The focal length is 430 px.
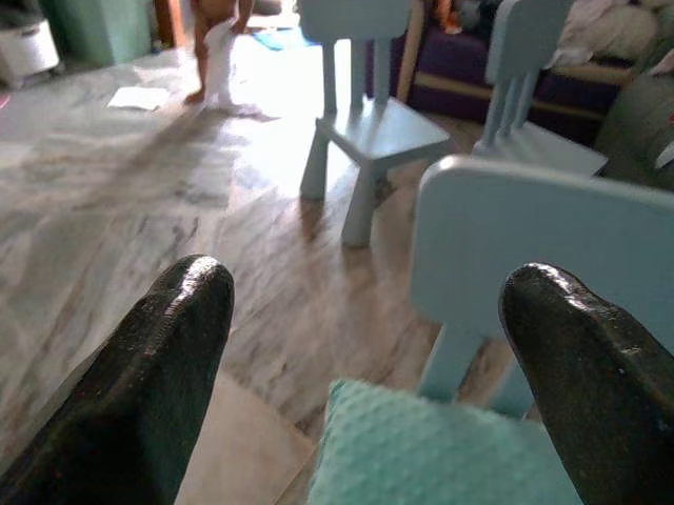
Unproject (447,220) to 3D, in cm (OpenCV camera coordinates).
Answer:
(9.9, -3.1, 40.1)

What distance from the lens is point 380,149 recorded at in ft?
3.45

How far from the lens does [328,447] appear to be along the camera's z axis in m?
0.47

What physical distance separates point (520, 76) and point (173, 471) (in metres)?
1.22

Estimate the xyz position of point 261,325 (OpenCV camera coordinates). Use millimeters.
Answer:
(-183, 167, 992)

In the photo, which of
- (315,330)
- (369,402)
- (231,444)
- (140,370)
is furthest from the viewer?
(315,330)

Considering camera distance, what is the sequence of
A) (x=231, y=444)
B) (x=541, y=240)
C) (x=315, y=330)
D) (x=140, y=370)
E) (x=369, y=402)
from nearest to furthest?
(x=140, y=370), (x=541, y=240), (x=369, y=402), (x=231, y=444), (x=315, y=330)

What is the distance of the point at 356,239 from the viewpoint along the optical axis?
118.8 cm

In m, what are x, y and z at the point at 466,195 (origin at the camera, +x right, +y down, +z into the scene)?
(0.112, -0.052, 0.384)

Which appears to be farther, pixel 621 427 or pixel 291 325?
pixel 291 325

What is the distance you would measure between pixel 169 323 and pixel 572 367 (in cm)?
7.1

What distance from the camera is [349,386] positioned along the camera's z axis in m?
0.53

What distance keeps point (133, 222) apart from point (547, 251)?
109.5cm

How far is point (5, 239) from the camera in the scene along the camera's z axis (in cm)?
109.3

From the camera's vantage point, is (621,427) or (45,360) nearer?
(621,427)

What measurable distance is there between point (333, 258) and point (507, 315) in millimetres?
1067

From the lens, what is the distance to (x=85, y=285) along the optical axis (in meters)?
1.02

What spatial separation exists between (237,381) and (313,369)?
0.16 metres

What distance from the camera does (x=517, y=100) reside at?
1134 millimetres

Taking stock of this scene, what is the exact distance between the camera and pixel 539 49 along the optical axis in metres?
1.07

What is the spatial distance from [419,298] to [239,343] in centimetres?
60.5

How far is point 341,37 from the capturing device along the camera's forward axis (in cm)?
108.3

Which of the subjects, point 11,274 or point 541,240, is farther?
point 11,274
